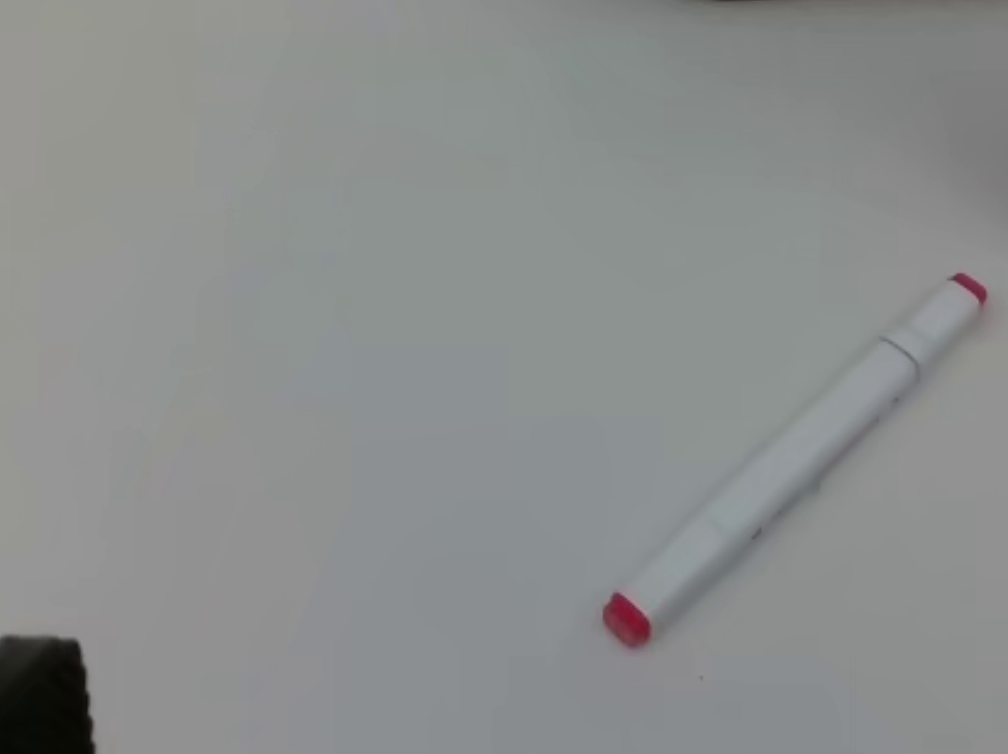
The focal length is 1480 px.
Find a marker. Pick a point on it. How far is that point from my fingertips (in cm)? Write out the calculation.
Where the fingertips would meet: at (561, 674), depth ≈ 12.4 cm
Marker: at (796, 457), depth ≈ 38.4 cm
Forward = object depth - fingertip depth = 38.4 - 12.4 = 26.0 cm
Right of the fingertips ≈ 6.8 cm
Down from the fingertips ≈ 0.7 cm
Straight-line distance = √(forward² + right² + down²) = √(26.0² + 6.8² + 0.7²) = 26.9 cm
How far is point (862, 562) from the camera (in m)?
0.376
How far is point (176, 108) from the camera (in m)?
0.491
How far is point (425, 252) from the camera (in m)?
0.447
